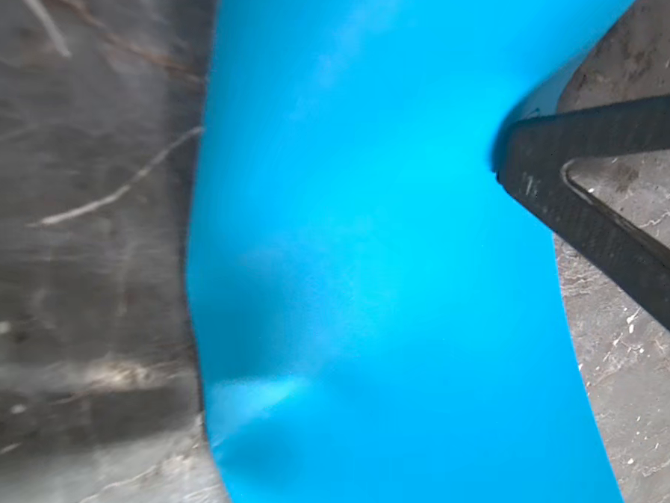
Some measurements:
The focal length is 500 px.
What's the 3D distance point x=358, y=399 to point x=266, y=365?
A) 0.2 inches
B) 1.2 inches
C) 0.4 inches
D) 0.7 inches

B)

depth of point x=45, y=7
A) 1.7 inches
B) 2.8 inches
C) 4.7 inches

B)

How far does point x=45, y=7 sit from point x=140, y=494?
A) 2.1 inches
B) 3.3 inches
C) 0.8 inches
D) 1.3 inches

B)

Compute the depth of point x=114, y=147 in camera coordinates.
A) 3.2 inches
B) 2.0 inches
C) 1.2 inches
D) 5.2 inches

A)

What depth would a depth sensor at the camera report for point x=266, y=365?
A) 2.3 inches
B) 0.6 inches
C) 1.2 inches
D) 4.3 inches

D)

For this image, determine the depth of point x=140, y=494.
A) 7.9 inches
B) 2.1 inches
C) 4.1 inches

C)

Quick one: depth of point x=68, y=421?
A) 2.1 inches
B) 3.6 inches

B)

